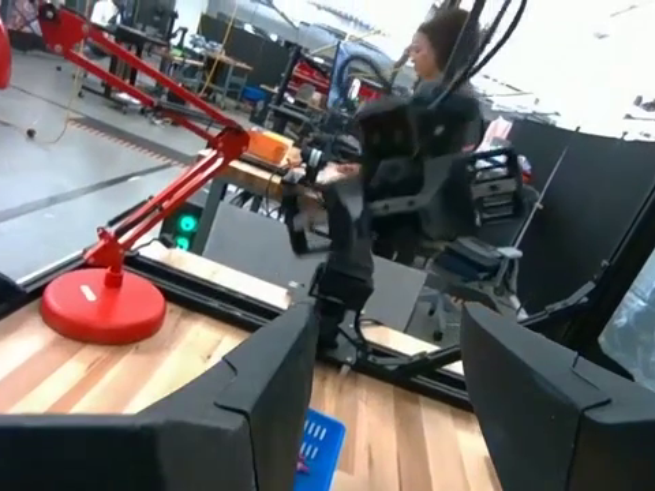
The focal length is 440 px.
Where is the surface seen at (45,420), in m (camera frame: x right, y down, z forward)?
(-0.022, 0.014, 0.036)

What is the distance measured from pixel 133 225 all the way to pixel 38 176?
3.226 m

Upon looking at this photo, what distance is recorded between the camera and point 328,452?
1.546 feet

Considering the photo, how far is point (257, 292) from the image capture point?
79.6 cm

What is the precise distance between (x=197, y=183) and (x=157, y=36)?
5.341 metres

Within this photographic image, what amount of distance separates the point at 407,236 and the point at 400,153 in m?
0.067

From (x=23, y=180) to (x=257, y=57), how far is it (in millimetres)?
2951

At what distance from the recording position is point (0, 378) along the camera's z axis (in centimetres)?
45.5

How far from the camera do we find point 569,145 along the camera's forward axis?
158.40 inches

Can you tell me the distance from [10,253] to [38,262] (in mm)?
141

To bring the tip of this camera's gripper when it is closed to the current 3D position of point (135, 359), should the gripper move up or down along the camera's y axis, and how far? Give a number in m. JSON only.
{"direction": "down", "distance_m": 0.119}

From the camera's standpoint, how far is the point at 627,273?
1.947 feet

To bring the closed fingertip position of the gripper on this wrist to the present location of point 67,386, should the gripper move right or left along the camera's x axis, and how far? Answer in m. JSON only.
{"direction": "left", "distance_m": 0.288}

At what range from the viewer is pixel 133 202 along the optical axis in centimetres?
339.7

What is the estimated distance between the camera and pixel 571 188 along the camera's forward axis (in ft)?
12.552

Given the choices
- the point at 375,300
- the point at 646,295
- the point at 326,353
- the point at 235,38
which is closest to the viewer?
the point at 326,353

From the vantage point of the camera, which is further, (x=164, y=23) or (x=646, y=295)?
(x=164, y=23)

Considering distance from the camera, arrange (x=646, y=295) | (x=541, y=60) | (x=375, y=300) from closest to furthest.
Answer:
1. (x=375, y=300)
2. (x=646, y=295)
3. (x=541, y=60)

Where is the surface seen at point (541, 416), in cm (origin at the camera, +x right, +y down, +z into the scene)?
(3.4, 2.7, 6.8)

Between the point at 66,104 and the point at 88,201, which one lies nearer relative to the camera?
the point at 88,201

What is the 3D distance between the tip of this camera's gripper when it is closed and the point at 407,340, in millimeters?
752

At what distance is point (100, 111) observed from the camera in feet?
17.885

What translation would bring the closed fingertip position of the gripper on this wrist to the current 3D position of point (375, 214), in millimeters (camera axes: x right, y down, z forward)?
(23, -44, 238)

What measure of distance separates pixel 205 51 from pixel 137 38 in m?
0.769

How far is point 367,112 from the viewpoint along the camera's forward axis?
350 millimetres

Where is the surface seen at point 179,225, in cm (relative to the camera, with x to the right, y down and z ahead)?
(-72.2, -9.7, 221.0)
